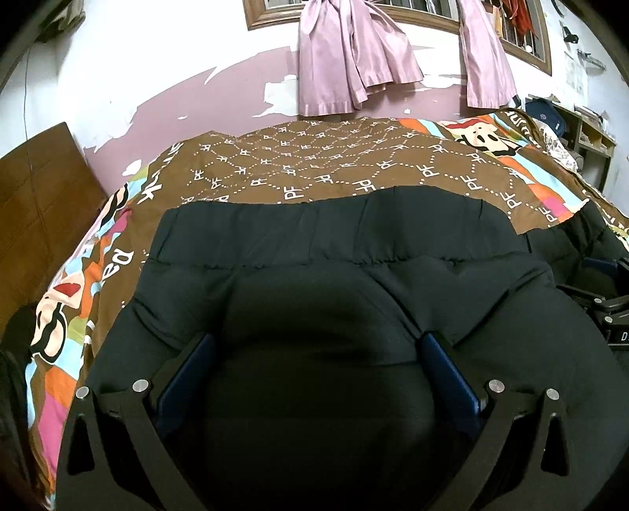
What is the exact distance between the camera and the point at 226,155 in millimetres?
511

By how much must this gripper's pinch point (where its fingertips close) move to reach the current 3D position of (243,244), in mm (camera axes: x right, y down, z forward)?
(-42, -47, 8)

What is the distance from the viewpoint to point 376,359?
3.99 inches

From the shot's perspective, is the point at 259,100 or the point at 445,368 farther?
the point at 259,100

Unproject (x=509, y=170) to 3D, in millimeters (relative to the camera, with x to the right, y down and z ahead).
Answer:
(329, -160, 287)

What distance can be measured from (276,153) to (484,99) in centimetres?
97.7

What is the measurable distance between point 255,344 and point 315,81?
0.873 meters

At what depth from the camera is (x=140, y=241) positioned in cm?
35.5

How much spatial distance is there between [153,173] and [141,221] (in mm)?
222

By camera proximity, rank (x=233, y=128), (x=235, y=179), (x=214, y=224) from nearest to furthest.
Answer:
(x=214, y=224) < (x=235, y=179) < (x=233, y=128)

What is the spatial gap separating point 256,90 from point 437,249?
35.32 inches

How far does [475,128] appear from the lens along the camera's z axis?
2.123 ft

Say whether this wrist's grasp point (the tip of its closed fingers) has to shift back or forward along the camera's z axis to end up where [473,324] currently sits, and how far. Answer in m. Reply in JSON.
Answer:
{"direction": "back", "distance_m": 0.025}

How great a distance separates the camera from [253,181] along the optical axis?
0.367 metres

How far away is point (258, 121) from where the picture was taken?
779 millimetres

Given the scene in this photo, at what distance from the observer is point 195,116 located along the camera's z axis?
27.86 inches

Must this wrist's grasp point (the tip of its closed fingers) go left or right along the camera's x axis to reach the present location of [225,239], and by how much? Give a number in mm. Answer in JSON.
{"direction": "left", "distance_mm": 54}

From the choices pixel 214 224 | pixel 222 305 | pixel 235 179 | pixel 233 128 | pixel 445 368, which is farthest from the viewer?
pixel 233 128

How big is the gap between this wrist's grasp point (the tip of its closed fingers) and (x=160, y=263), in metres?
0.107

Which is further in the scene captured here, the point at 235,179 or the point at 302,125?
the point at 302,125

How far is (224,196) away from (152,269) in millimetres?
228

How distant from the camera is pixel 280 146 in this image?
0.607 metres

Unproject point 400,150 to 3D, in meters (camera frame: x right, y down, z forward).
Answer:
(0.150, -0.202, 0.376)

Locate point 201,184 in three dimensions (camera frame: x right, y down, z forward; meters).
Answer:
(-0.245, -0.171, 0.455)

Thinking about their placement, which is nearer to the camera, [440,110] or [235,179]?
[235,179]

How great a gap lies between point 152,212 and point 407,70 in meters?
0.940

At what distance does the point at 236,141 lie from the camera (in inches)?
23.04
